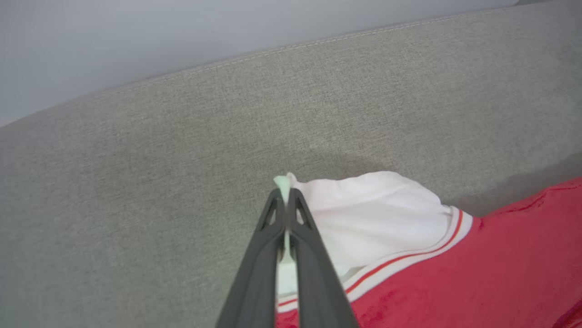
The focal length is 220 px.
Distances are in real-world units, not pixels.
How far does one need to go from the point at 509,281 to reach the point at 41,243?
423 millimetres

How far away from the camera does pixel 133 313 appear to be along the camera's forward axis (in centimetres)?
18.0

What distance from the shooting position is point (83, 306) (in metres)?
0.179

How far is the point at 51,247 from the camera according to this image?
0.183m

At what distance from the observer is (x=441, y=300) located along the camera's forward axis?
189mm

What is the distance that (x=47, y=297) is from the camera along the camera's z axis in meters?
0.179

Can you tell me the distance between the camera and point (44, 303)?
0.584 ft

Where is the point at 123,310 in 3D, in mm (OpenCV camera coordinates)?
(-137, 130, 180)

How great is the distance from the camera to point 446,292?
0.622 feet

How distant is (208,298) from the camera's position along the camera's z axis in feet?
0.593

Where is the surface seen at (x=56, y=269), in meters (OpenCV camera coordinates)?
(-0.198, 0.098, 0.181)

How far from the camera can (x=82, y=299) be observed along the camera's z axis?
0.588 feet

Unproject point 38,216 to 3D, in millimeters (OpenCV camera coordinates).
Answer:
(-219, 54, 186)
